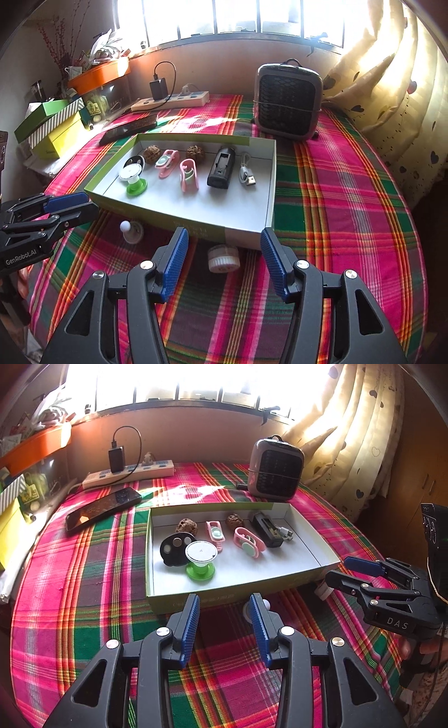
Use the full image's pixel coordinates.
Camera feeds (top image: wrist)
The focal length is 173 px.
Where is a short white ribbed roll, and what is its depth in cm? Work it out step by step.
Position in the image: (224, 258)
Edge pixels: (207, 260), (239, 257)
Span in pixels = √((239 − 207)² + (260 − 257)²) = 32 px
Real span ≈ 2.6 cm
Depth = focal length × real span / span in pixels = 173 × 2.6 / 32 = 14.1 cm
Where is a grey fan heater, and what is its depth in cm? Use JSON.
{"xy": [288, 101], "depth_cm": 23.9}
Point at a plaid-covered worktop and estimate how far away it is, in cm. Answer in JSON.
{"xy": [350, 201], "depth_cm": 18.5}
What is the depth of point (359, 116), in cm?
38.9
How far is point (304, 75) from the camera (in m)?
0.201
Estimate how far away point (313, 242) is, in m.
0.157
